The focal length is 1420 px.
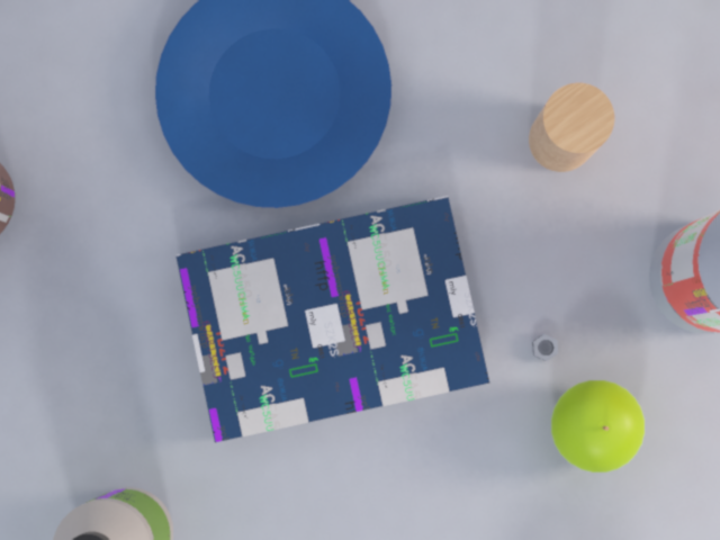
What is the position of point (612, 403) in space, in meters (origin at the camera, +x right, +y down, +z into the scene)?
(0.162, 0.085, 0.913)

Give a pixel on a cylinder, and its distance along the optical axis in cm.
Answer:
(572,127), 89.1 cm

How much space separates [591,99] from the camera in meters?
0.892

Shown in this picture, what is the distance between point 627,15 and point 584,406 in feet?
0.904

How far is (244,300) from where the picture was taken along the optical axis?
0.949 m

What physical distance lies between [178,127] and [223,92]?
0.040m

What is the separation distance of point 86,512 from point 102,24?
1.123 ft

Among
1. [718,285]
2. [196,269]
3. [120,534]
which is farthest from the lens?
[196,269]

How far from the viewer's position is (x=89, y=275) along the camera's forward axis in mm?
976

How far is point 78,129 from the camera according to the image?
3.223ft

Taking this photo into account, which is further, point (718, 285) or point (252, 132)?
point (252, 132)

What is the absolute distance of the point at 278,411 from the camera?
0.943 metres

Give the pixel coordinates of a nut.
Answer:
(552, 343)

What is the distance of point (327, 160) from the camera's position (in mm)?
968

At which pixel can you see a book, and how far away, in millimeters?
[332,318], 947 millimeters

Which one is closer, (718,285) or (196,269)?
(718,285)

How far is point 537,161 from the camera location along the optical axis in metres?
0.977

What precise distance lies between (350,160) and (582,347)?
0.202m

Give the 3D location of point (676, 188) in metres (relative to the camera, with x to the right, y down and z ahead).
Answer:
(0.217, -0.056, 0.975)

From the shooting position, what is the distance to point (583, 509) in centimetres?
96.1
